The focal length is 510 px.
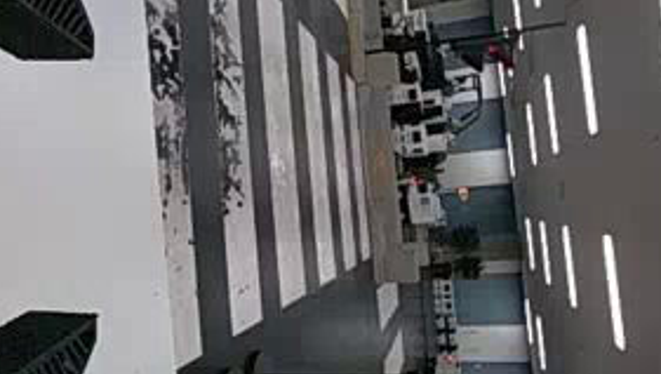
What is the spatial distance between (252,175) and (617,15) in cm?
402.7

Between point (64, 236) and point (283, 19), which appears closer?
point (64, 236)

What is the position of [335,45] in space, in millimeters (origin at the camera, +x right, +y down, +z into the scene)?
(38, -1561, 5661)

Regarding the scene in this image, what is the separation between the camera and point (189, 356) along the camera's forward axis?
213.8 cm

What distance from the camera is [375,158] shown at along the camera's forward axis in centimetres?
724.7

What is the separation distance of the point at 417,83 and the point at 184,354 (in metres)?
7.951

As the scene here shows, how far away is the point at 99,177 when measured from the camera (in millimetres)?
593

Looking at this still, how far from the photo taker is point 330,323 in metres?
4.376

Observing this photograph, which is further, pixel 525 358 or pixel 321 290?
pixel 525 358

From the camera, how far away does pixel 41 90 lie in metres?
0.514

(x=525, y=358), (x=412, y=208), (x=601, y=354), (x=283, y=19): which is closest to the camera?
(x=283, y=19)

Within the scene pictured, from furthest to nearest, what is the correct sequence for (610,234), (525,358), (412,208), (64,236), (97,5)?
(525,358) → (412,208) → (610,234) → (97,5) → (64,236)

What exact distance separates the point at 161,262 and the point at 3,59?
338 mm

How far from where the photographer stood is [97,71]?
60.6 cm

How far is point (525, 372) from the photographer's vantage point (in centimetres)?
1366.8

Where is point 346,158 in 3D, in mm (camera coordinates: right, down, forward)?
(166, -315, 5722)

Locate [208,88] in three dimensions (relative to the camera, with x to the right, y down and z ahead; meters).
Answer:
(-0.624, -0.503, 2.544)

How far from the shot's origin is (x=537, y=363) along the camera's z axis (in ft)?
40.490

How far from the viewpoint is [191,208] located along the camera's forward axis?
227.2 centimetres

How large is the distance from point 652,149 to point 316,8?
3184 mm

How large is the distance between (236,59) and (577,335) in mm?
7328

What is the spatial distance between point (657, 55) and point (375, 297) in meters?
3.883

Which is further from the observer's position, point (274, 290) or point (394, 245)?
point (394, 245)
